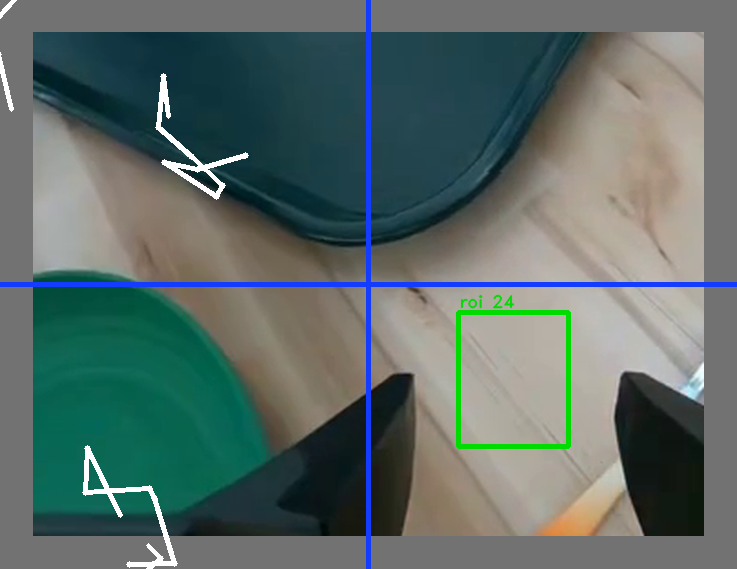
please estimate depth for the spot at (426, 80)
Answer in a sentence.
The range from the camera to the spot at (426, 80) is 287 mm.
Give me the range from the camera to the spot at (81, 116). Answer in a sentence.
In this image, the depth of the spot at (81, 116) is roughly 357 mm.
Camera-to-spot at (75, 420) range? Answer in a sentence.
Relative to the camera, the spot at (75, 420) sits at a depth of 285 mm.
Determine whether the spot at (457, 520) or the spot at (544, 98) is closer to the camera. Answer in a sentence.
Between the spot at (457, 520) and the spot at (544, 98), the lens is nearest to the spot at (457, 520).
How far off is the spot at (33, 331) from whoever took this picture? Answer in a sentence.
From the viewpoint of this photo, the spot at (33, 331) is 294 mm away.
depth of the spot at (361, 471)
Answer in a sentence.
In this image, the depth of the spot at (361, 471) is roughly 69 mm.
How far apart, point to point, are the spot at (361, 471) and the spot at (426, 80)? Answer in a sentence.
The distance from the spot at (361, 471) to the spot at (426, 80) is 251 mm.
